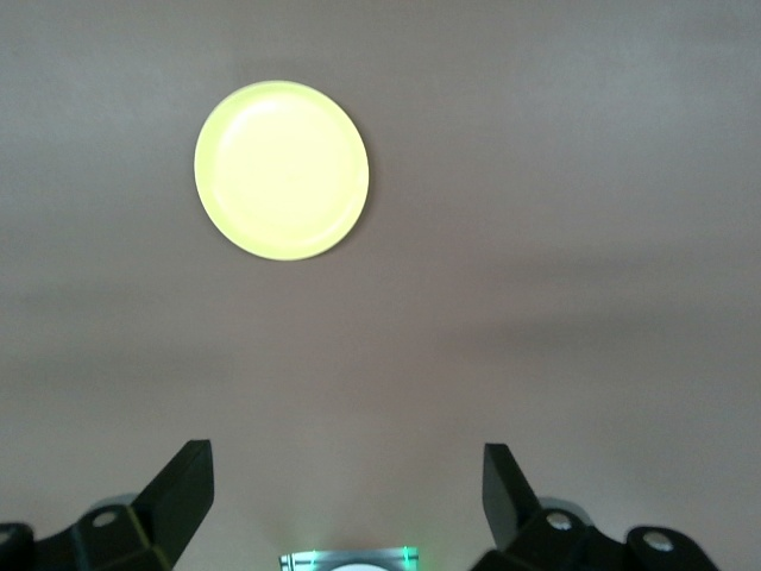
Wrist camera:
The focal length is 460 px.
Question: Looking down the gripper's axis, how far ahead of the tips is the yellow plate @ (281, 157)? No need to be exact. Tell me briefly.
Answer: 36cm forward.

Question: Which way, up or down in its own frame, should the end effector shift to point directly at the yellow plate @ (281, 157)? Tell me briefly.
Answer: You'd move up.

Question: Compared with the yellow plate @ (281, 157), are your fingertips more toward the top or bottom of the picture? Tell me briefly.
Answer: The fingertips are nearer the bottom of the picture than the yellow plate @ (281, 157).

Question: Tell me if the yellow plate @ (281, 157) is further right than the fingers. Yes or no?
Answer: No

